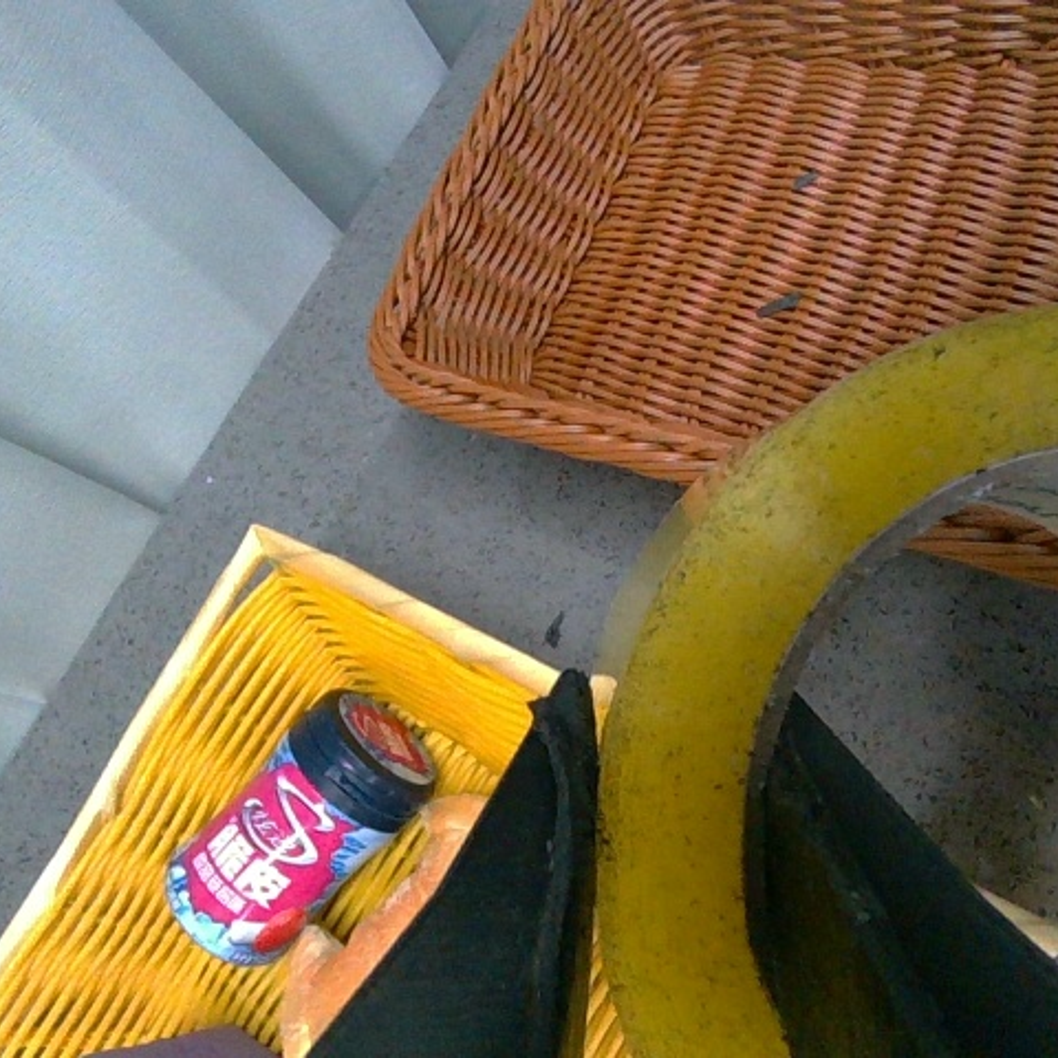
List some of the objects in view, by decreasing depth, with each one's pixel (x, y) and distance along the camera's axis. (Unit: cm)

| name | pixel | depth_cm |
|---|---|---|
| pink and black can | [344, 781] | 26.1 |
| orange object | [325, 975] | 25.2 |

